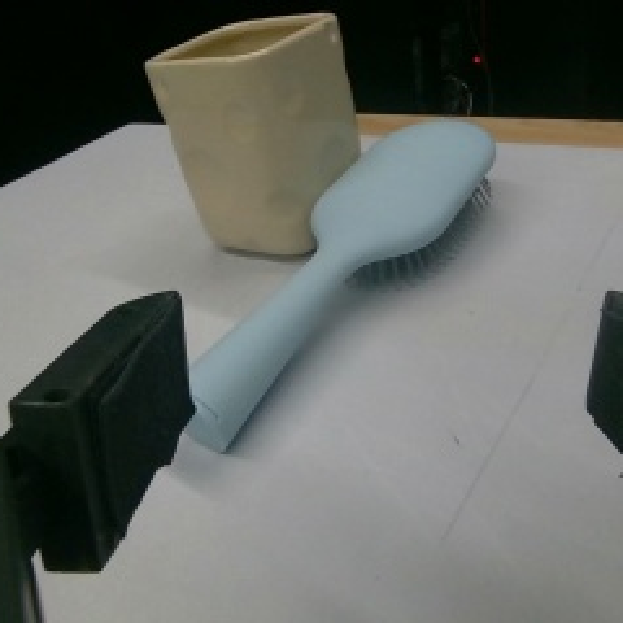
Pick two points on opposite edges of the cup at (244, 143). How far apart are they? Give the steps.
True size ≈ 9.3 cm
Endpoints: (179, 160), (353, 117)
Size in pixels = √((353 - 179)² + (160 - 117)²) = 179 px
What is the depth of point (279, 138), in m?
0.264
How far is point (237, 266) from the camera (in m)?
0.314
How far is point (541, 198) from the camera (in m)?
0.313
